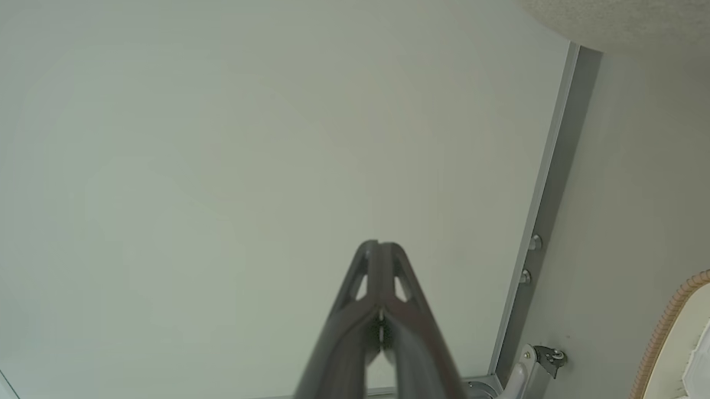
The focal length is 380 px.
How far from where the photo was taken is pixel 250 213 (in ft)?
2.295

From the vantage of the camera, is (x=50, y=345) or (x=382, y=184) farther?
(x=50, y=345)

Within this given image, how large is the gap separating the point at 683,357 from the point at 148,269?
2.719 feet

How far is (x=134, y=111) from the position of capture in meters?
0.605

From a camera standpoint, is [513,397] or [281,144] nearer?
[281,144]

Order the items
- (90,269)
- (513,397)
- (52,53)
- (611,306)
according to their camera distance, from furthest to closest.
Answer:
(513,397) → (90,269) → (611,306) → (52,53)

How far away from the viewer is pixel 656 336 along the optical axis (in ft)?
1.205

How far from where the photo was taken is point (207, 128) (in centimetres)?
62.8

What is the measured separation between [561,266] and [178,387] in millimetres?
914

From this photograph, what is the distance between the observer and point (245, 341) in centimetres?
82.8

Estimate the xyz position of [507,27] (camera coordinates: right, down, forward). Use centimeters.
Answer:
(24.3, -27.5, 60.4)

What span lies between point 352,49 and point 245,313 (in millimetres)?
566

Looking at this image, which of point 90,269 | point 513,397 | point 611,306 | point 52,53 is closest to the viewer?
point 52,53

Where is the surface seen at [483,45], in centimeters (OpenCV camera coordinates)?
(20.7, -24.8, 61.3)

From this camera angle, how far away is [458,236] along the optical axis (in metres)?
0.765

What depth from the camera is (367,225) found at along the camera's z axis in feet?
2.417

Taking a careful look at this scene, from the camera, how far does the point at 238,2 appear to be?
22.13 inches

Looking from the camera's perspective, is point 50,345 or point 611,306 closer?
point 611,306

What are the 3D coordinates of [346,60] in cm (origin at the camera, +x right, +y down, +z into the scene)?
(-1.4, -22.0, 60.7)

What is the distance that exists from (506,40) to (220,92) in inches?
18.36

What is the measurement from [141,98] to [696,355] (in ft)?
2.616

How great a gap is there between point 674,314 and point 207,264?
71.6 centimetres

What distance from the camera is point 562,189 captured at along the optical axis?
2.522ft
